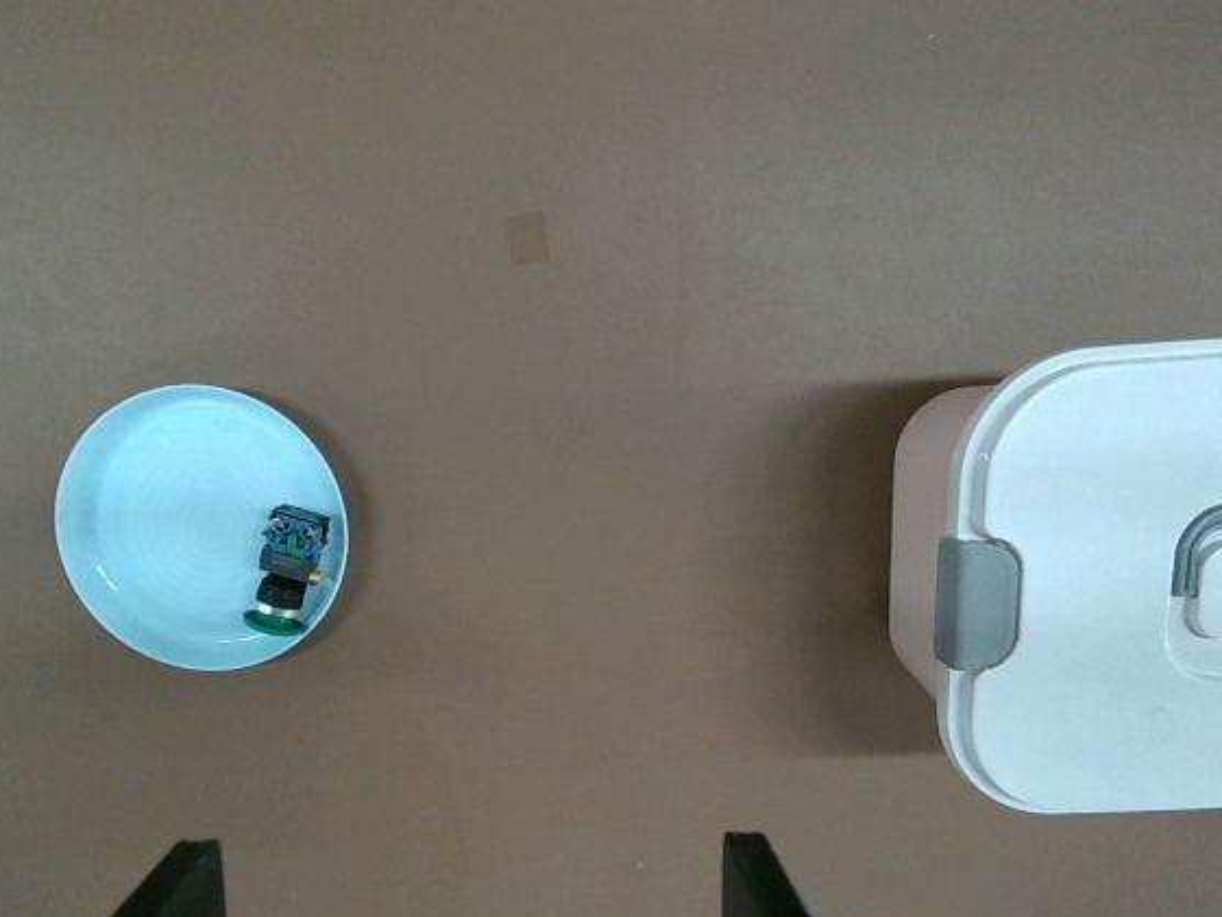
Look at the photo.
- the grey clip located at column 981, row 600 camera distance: 40 centimeters
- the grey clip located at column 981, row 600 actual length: 7 centimeters
